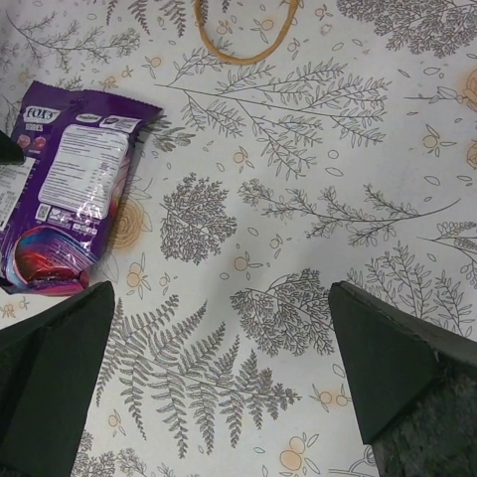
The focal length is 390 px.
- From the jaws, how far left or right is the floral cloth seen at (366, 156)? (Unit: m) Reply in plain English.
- Taken left-right from the claw, the floral cloth seen at (366, 156) is located 0.09 m to the right.
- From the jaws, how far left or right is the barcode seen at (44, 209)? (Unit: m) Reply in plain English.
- Taken left-right from the claw, the barcode seen at (44, 209) is located 0.13 m to the left.
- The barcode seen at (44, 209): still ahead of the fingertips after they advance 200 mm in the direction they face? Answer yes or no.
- No.
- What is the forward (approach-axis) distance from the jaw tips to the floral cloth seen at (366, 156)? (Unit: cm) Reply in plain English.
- The axial distance from the jaws to the floral cloth seen at (366, 156) is 11 cm.
